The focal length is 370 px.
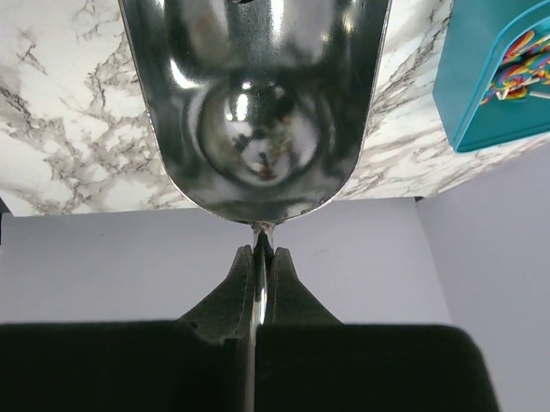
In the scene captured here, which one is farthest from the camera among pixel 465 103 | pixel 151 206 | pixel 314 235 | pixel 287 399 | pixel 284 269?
pixel 314 235

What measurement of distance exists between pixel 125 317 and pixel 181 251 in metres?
0.121

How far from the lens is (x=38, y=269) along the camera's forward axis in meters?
0.488

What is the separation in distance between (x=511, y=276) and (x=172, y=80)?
0.682m

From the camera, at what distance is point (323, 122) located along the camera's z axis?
116 mm

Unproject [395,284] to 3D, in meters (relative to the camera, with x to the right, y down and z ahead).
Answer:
(0.234, 0.153, 0.702)

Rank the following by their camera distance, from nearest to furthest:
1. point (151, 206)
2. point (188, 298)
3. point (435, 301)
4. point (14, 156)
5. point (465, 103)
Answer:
point (465, 103) → point (14, 156) → point (151, 206) → point (188, 298) → point (435, 301)

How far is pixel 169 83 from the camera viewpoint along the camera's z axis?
0.349ft

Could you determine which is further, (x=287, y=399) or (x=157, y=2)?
(x=157, y=2)

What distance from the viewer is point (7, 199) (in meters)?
0.387

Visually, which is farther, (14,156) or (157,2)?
(14,156)

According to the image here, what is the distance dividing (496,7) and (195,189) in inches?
7.10

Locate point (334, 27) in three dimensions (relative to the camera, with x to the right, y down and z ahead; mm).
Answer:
(16, -48, 99)

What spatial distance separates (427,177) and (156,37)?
58.0 cm

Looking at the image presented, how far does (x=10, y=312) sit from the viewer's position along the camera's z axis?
0.461m

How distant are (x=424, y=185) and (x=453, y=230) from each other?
13.4 centimetres

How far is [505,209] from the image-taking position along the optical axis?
2.023 ft

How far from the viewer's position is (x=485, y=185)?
64.8cm

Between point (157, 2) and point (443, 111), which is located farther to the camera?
point (443, 111)

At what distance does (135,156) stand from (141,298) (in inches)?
10.11

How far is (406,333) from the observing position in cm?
3.3

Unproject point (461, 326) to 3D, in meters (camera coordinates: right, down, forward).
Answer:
(0.366, 0.236, 0.702)

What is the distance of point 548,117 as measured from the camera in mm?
319
